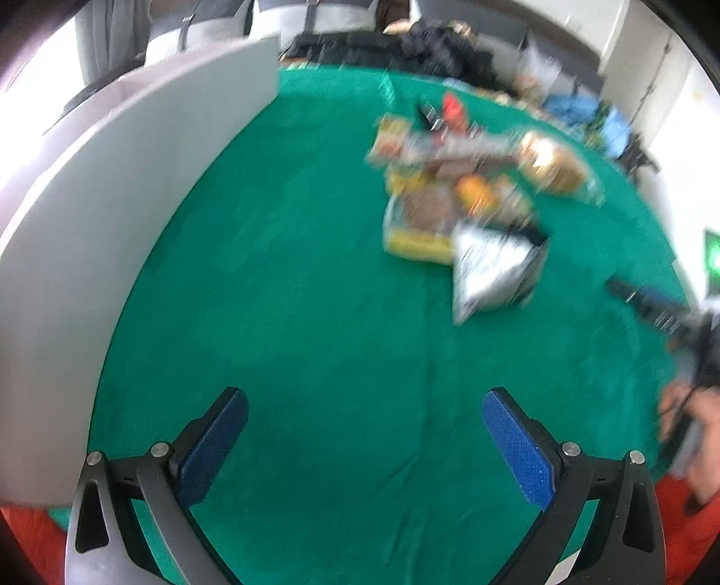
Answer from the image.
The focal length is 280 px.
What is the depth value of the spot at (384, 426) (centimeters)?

Around 12.5 cm

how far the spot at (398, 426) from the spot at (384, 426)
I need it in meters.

Around 0.007 m

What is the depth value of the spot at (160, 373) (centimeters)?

Around 12.0 cm

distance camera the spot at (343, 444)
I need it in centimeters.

Around 11.9 cm

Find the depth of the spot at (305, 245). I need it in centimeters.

Around 16.7 cm

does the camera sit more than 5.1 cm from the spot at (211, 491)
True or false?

True

